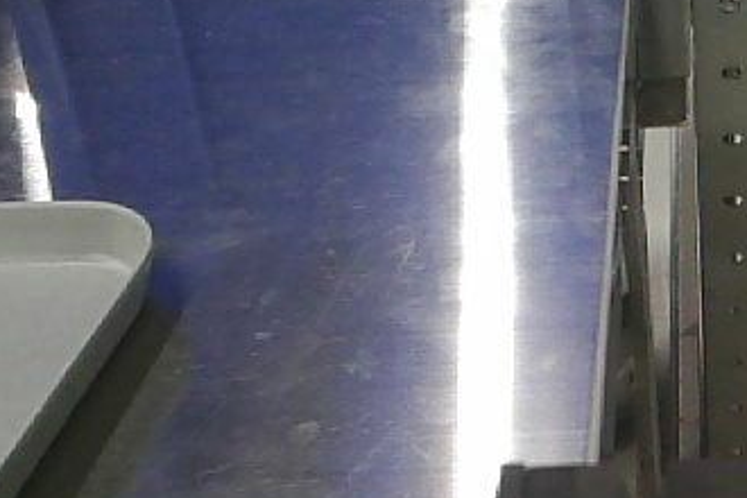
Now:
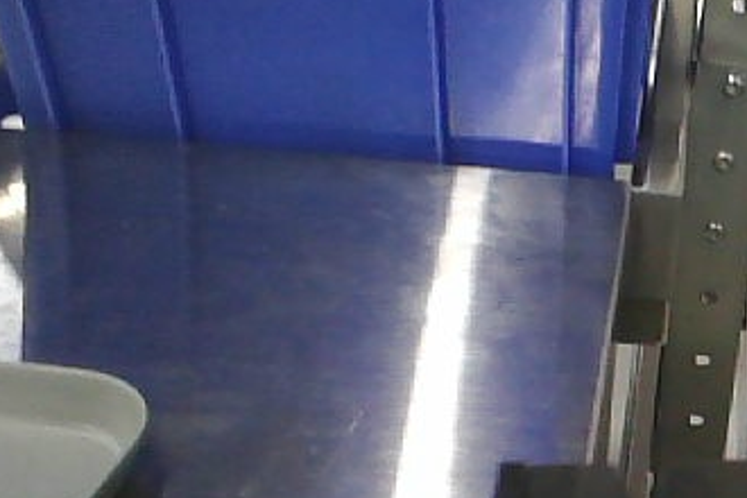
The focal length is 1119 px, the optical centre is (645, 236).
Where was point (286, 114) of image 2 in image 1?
out of view
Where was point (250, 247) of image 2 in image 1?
[243, 69]
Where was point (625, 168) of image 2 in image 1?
out of view
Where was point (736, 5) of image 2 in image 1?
out of view
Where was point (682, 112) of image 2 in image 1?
out of view
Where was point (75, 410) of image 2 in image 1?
[85, 242]
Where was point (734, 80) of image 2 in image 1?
out of view
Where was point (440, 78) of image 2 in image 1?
out of view
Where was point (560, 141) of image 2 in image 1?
out of view
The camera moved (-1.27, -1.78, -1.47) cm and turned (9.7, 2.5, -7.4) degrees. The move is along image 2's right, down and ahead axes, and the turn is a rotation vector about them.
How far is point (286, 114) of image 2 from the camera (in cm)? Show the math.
In image 1: out of view, so can't triangulate
Estimated depth ≈ 59.3 cm
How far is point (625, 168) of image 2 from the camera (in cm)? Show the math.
In image 1: out of view, so can't triangulate
Estimated depth ≈ 62.0 cm
